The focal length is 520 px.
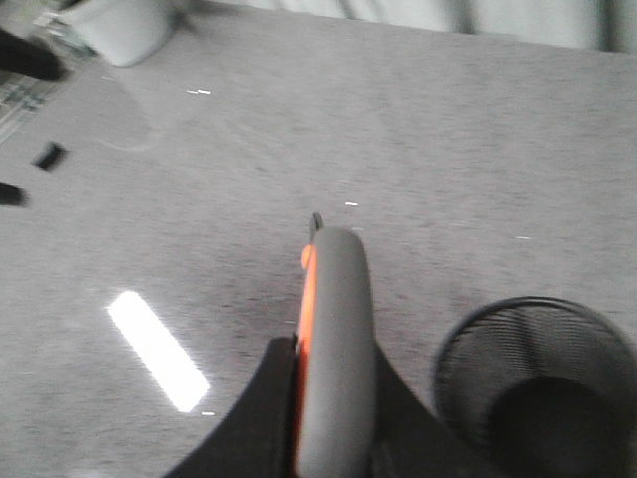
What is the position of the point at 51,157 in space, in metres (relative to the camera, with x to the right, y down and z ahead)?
(-0.421, -0.129, 0.825)

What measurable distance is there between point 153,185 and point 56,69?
0.372 meters

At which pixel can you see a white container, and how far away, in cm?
(124, 22), 88.1 cm

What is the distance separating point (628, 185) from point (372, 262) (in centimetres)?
19.6

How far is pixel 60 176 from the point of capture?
2.574ft

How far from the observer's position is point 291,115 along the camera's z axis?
612 mm

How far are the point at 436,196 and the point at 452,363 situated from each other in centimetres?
20.2

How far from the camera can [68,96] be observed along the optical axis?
0.978 m

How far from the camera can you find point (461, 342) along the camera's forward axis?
0.881 feet

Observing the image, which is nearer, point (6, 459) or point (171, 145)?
point (6, 459)

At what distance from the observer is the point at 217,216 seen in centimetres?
55.9

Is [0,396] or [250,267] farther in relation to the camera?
[0,396]

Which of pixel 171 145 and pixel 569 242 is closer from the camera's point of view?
pixel 569 242

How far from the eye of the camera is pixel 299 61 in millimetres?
680

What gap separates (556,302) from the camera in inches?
9.79

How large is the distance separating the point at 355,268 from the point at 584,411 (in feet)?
0.854

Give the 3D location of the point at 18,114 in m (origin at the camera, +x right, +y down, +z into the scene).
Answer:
(-0.581, -0.240, 1.013)

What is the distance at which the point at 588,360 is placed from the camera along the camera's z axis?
257 mm

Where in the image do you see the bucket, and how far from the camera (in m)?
(541, 397), 0.305 m
